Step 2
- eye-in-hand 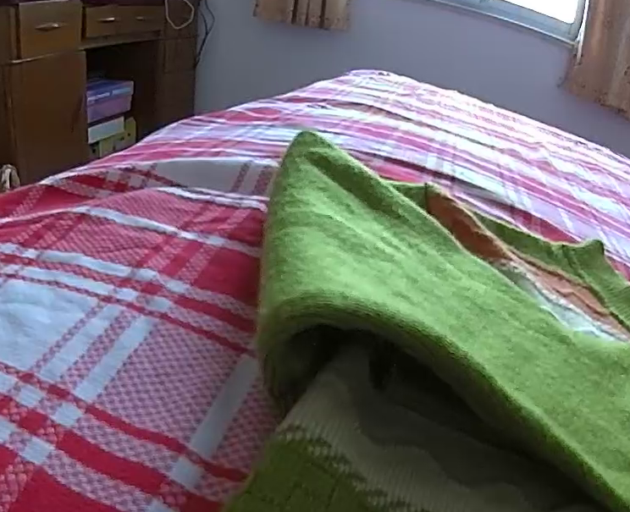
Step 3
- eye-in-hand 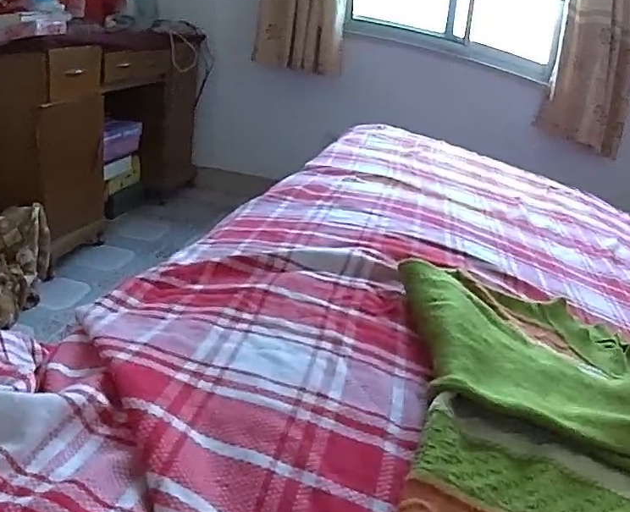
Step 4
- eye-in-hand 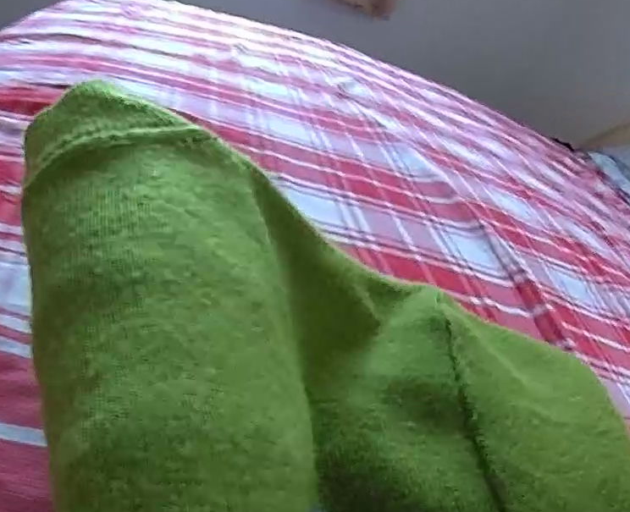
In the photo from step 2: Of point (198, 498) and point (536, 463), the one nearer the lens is point (198, 498).
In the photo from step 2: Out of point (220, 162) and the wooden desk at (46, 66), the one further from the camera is the wooden desk at (46, 66).
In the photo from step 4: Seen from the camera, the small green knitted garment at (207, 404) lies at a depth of 8 cm.
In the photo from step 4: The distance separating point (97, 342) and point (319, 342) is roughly 8 cm.
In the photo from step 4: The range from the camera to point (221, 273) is 11 cm.
